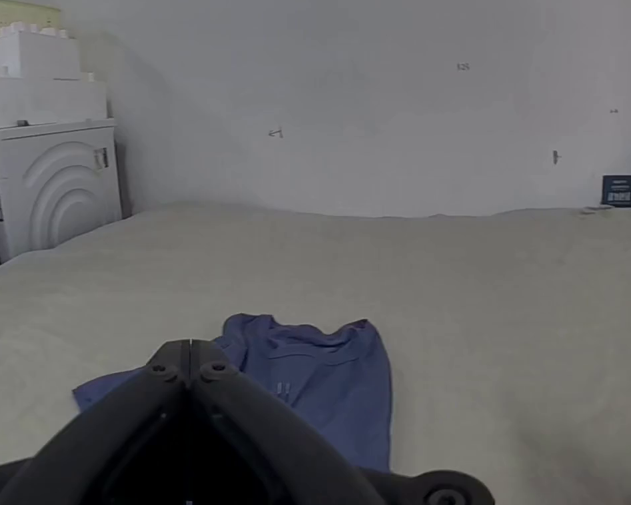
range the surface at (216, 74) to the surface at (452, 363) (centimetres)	116.5
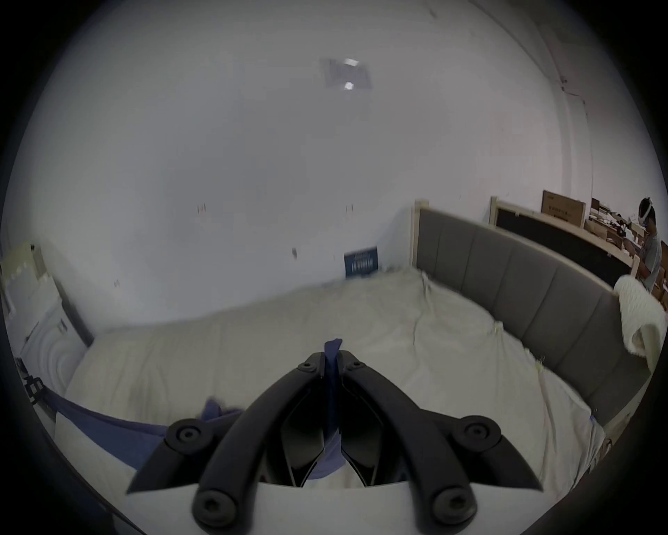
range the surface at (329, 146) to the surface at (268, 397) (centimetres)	83.3
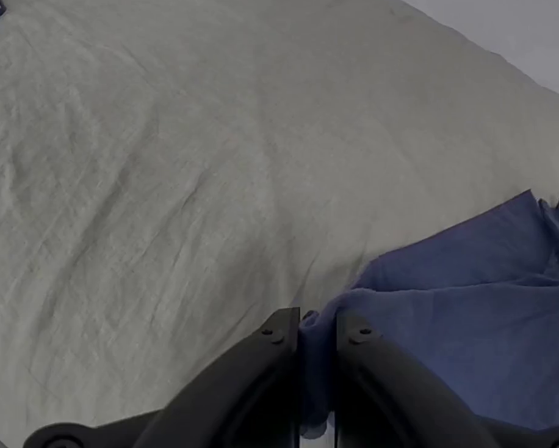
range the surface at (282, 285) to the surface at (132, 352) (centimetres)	11.6
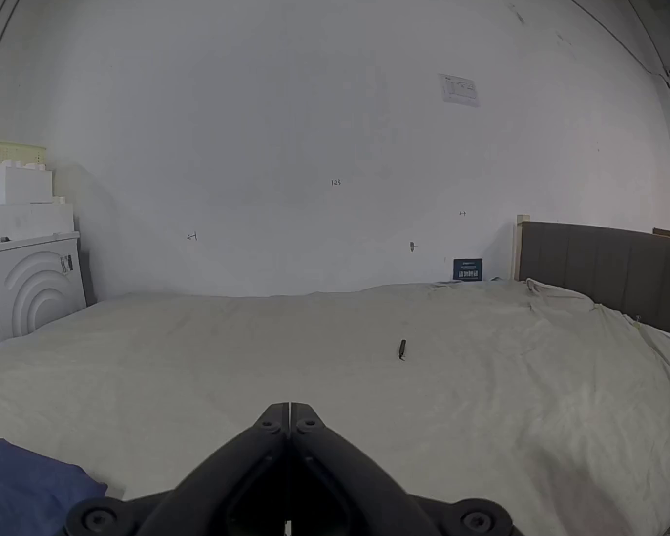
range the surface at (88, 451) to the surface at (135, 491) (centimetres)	11.3
